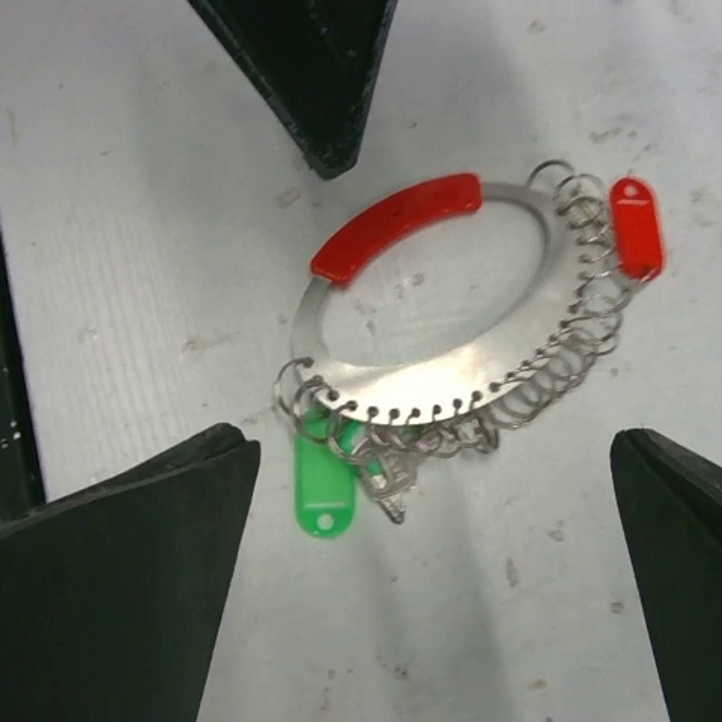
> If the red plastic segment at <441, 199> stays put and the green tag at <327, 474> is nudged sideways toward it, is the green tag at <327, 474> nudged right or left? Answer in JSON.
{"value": "right"}
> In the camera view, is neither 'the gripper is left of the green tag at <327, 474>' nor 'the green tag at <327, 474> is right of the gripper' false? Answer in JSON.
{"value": "no"}
